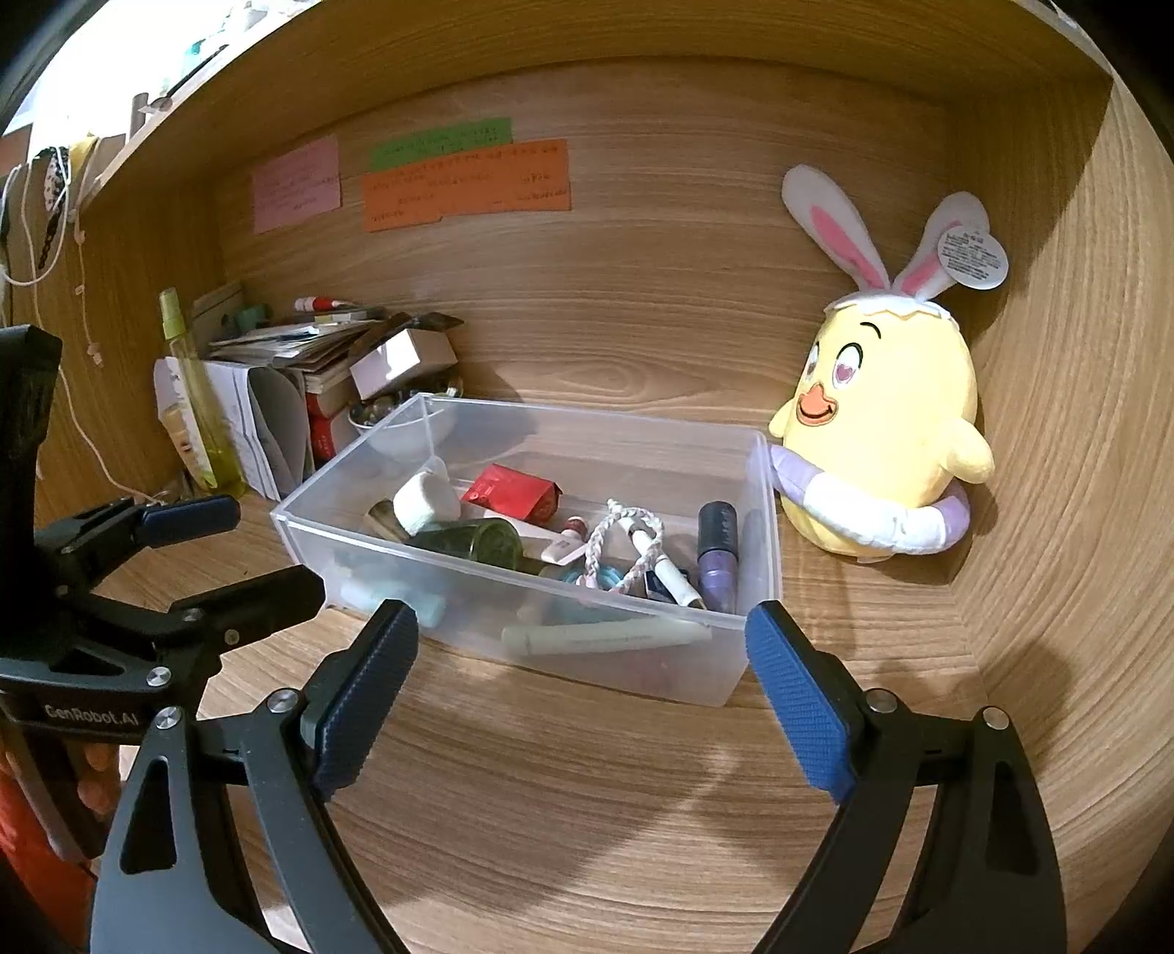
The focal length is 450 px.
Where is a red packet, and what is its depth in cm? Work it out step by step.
Position in the image: (527, 498)
Opposite edges: (475, 481), (557, 507)
Size in the image = sqrt((557 - 475)**2 + (507 - 481)**2) = 86 px
Physical size ~ 6.2 cm
Distance from the camera = focal length * physical size / size in the image = 450 * 6.2 / 86 = 32.4 cm
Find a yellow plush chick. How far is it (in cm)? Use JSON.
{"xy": [878, 432], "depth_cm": 21.0}
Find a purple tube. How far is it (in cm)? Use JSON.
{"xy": [719, 518], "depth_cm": 27.8}
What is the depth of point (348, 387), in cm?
37.6
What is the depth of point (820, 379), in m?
0.252
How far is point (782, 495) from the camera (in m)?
0.271
